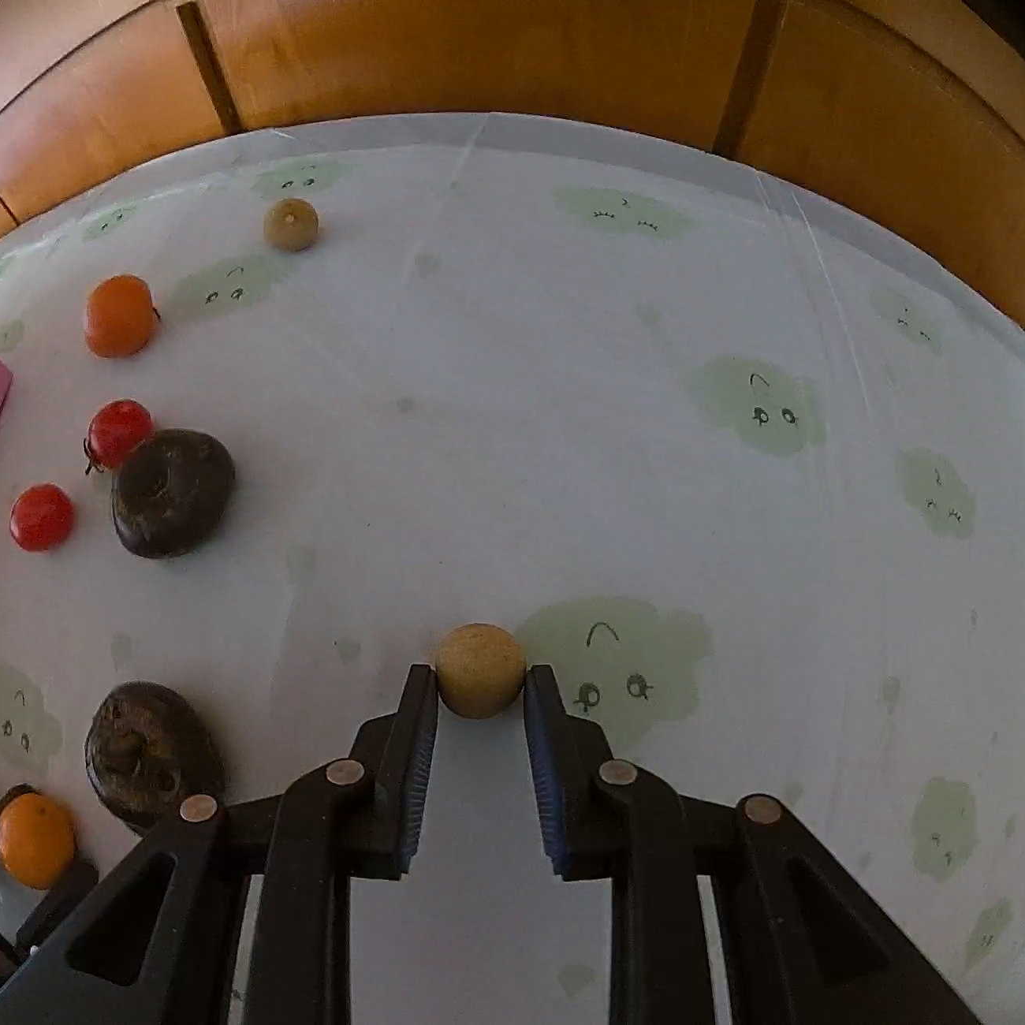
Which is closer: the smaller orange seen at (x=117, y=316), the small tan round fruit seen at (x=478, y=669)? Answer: The small tan round fruit
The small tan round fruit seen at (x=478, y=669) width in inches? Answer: About 0.8 inches
